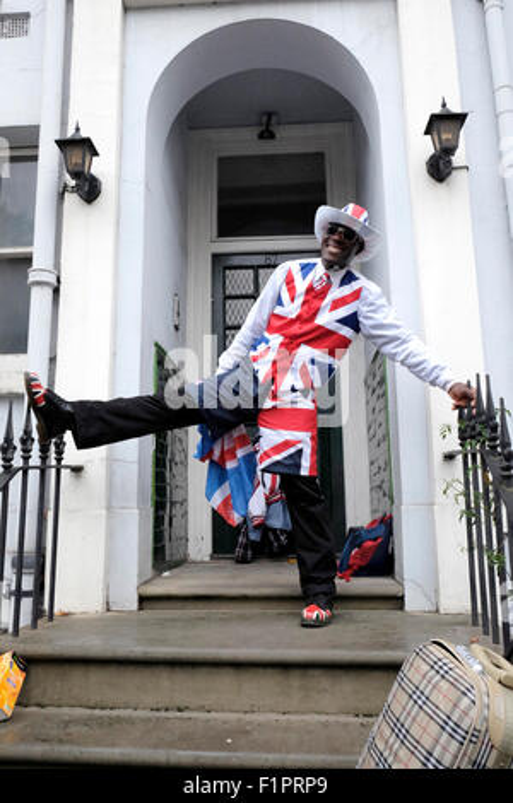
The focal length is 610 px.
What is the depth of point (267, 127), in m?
5.637
